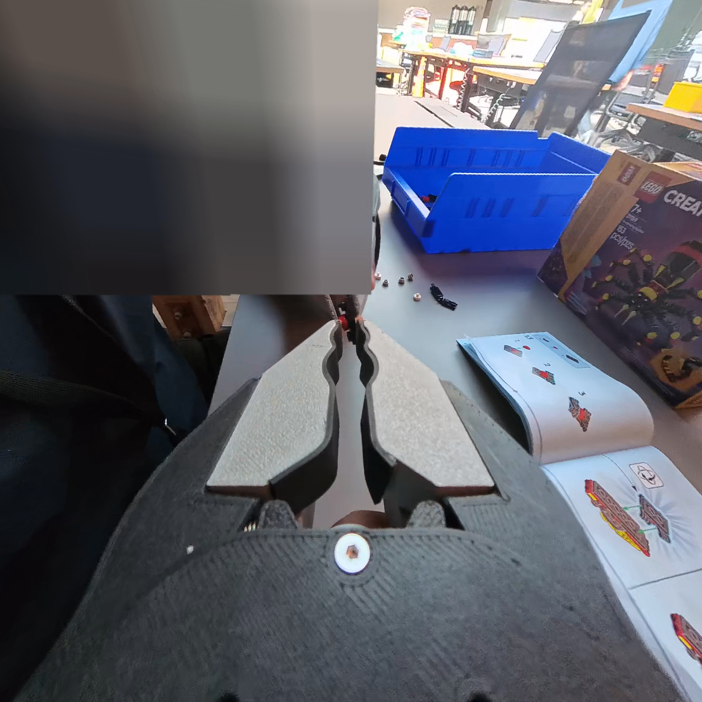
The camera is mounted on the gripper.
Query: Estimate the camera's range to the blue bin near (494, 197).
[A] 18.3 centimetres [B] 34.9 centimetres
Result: [B]
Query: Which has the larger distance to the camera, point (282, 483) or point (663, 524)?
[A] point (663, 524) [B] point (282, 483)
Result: [A]
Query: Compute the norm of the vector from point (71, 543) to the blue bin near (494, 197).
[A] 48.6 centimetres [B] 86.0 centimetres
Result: [A]
